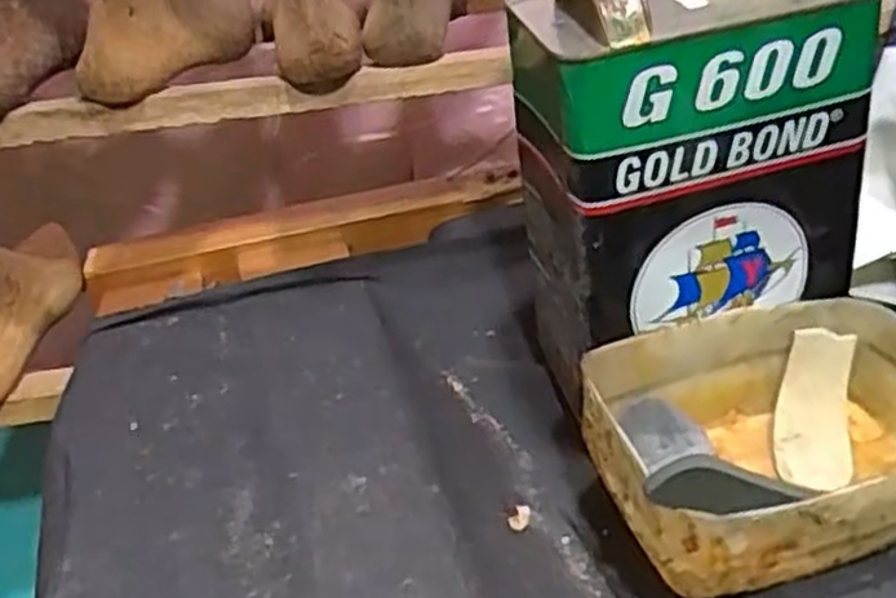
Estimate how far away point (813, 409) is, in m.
0.49
